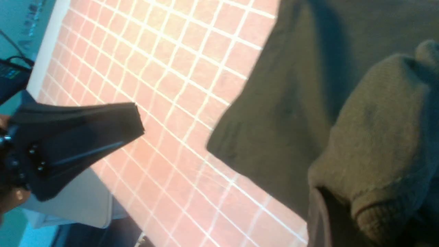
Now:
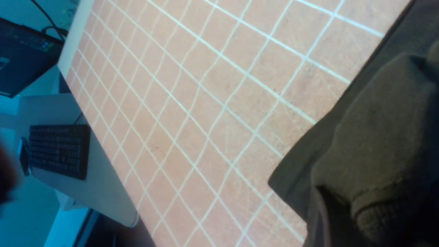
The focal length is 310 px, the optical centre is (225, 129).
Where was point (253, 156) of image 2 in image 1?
[195, 133]
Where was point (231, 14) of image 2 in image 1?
[173, 40]
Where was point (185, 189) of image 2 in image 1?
[150, 167]
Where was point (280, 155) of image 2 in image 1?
[211, 129]
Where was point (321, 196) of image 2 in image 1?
on the gripper
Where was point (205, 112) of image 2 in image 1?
[160, 109]
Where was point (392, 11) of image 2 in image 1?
[265, 34]
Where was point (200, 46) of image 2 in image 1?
[153, 63]
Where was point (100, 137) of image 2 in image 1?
hidden
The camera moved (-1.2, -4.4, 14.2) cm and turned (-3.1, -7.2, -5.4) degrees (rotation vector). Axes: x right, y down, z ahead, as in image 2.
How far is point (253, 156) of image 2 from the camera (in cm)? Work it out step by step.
Match in image 1: (195, 133)
Lens distortion: small
With the camera's turn undone = (195, 133) rotated by (3.1, 7.2, 5.4) degrees = (235, 115)
Disparity in y = 115 - 156 = -41 px
Pixels from centre = 115 - 129 = -14 px
Depth = (focal length · move down - pixels from centre · move ahead) / disparity = (310 · (-4.4) - (-14) · 14.2) / (-41) = (-1364 - (-198.8)) / (-41) = -1165.2 / (-41) = 28.4 cm
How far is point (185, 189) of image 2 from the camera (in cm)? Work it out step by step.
Match in image 1: (150, 167)
Lens distortion: small
With the camera's turn undone = (150, 167) rotated by (3.1, 7.2, 5.4) degrees = (188, 144)
Disparity in y = 144 - 189 = -45 px
Pixels from centre = 144 - 129 = 15 px
Depth = (focal length · move down - pixels from centre · move ahead) / disparity = (310 · (-4.4) - 15 · 14.2) / (-45) = (-1364 - 213) / (-45) = -1577 / (-45) = 35.0 cm
